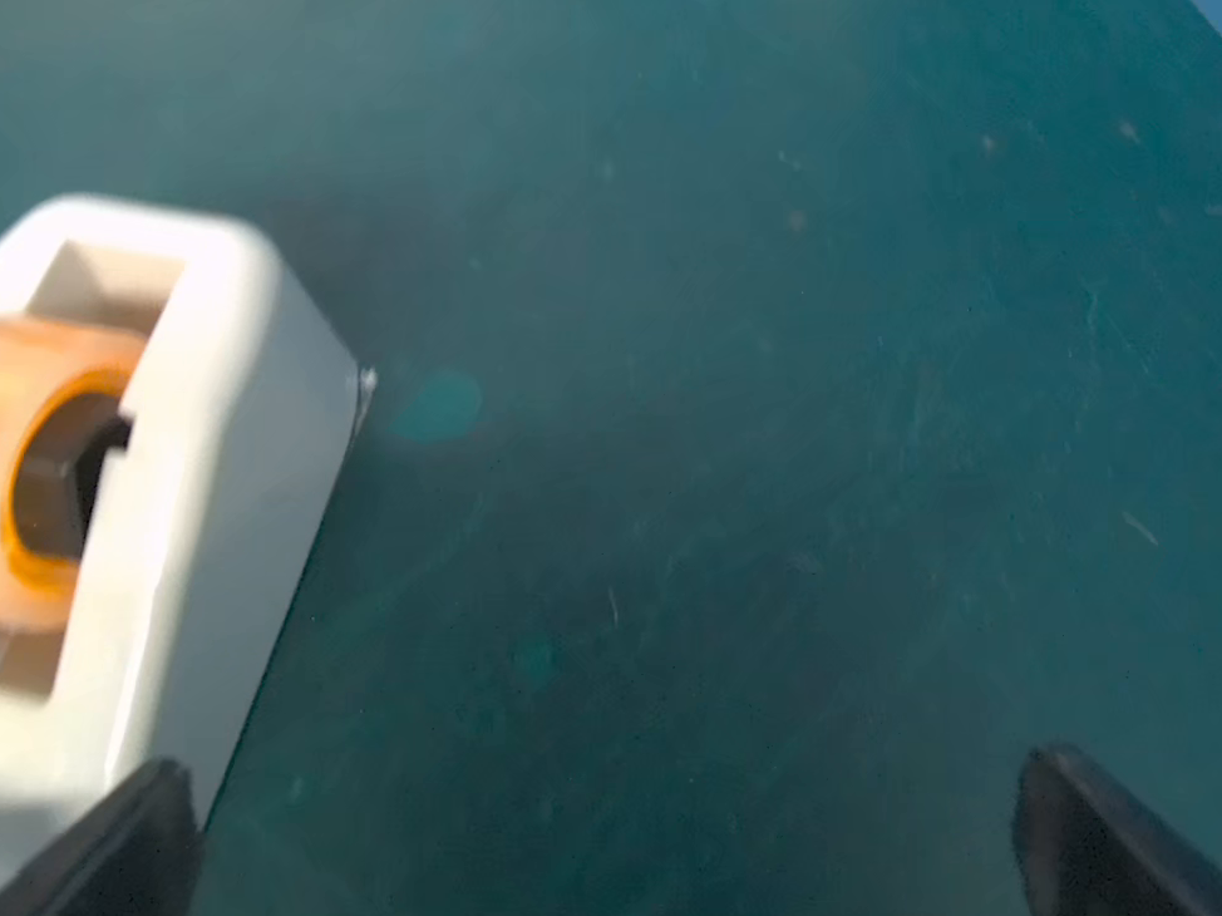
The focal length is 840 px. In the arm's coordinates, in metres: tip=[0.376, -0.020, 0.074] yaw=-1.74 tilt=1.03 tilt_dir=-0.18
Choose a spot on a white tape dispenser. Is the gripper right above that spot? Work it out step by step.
White tape dispenser: at (60, 592)
Where the gripper would land: (572, 877)
Offset right in the image ≈ -0.078 m
Offset up in the image ≈ 0.031 m
Image right, in the arm's axes = (cos(yaw), sin(yaw)) = (cos(-1.74), sin(-1.74)) = (-0.168, -0.986)
Image up, in the arm's axes = (-sin(yaw), cos(yaw)) = (0.986, -0.168)
Move = offset right · image right + offset up · image up = -0.078 · (-0.168, -0.986) + 0.031 · (0.986, -0.168) = (0.044, 0.072) m
Goal = tip + move = (0.376, -0.020) + (0.044, 0.072) = (0.420, 0.052) m
Distance to move = √(0.044² + 0.072²) = 0.084 m
Lined up (within 0.02 m)? 0.084 ≥ 0.02, so no
